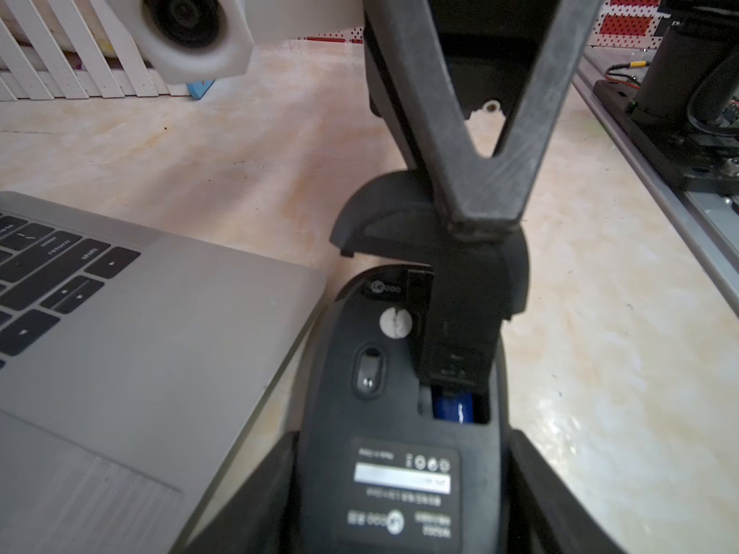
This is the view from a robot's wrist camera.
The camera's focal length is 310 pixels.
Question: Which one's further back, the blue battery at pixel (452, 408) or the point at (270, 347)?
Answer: The point at (270, 347) is further away.

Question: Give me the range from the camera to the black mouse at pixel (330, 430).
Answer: Looks like 0.079 metres.

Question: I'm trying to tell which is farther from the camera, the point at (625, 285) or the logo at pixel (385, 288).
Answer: Farther: the point at (625, 285)

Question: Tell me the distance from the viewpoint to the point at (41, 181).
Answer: Depth: 0.223 metres.

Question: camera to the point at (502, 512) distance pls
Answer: 0.069 metres or so.

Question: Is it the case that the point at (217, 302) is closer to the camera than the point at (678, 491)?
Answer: no

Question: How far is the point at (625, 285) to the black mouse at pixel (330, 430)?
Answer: The distance is about 0.151 metres.

